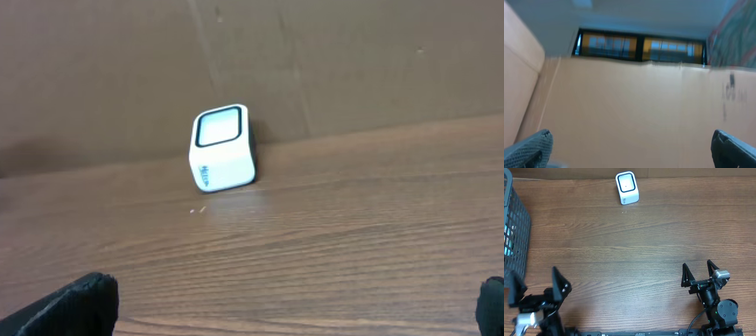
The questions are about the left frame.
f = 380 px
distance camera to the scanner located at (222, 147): 537 mm
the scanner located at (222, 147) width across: 91 mm
